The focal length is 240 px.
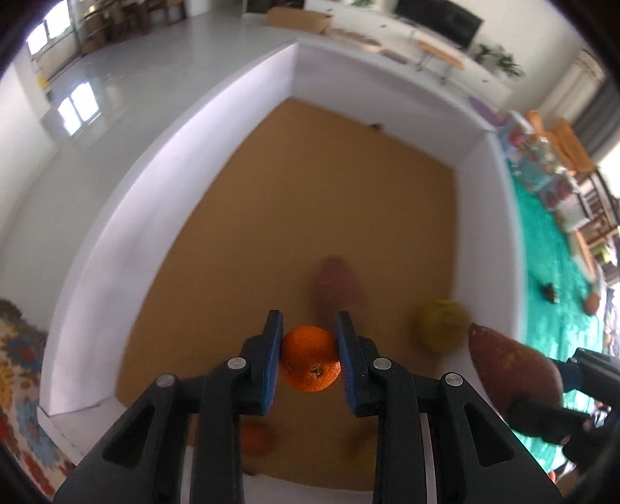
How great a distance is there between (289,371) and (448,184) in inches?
12.74

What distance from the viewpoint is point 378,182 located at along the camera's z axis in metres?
0.266

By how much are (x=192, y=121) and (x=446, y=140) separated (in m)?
0.318

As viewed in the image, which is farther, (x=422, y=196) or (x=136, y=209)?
(x=422, y=196)

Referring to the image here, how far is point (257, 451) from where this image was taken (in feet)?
0.476

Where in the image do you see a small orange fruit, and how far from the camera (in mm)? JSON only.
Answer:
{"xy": [254, 438], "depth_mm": 151}

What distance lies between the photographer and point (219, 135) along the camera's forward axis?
0.659 ft

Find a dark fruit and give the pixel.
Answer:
(549, 289)

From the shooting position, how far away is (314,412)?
17.2 centimetres

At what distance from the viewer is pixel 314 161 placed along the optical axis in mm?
263

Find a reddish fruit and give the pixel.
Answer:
(591, 302)

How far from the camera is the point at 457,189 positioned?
28.9cm

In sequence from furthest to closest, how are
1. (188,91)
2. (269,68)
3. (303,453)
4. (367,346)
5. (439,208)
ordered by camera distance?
(188,91) → (439,208) → (269,68) → (303,453) → (367,346)

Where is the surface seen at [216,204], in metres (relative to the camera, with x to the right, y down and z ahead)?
(-0.091, -0.053, 0.225)

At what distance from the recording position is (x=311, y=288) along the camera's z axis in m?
0.210

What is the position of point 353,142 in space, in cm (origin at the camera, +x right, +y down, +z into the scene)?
(6.1, -15.1, 28.6)

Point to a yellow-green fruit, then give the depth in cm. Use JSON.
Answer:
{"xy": [440, 324], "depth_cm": 18.8}

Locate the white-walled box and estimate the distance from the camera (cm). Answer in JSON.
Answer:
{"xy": [186, 167], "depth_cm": 17.6}

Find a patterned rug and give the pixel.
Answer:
[19,368]

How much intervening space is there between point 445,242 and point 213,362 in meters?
0.274

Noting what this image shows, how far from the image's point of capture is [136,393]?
14.8cm

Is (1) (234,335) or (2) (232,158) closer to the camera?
(1) (234,335)
